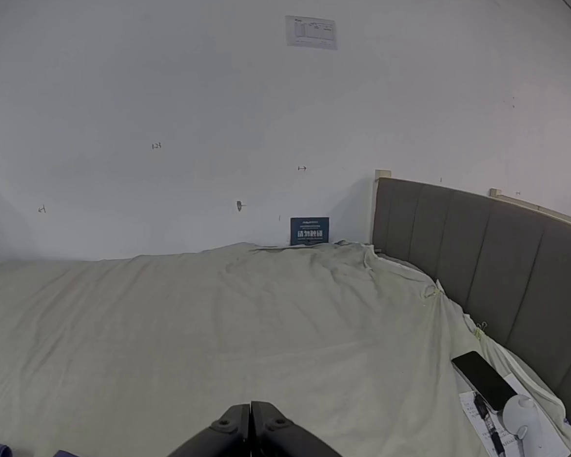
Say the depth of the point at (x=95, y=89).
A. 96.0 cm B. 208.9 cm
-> A
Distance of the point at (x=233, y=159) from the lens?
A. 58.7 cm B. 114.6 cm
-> B
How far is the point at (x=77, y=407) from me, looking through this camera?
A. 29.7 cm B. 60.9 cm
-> A
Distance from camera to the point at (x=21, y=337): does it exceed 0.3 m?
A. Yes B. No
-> A
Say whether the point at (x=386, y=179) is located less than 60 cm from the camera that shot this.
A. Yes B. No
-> B
